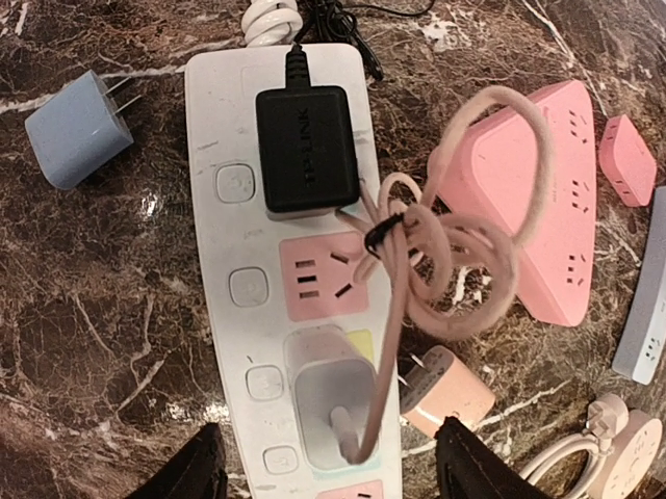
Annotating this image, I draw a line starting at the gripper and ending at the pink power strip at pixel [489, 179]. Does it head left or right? Right
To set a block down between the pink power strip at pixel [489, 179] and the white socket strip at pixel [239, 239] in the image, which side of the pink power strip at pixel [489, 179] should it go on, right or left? Left
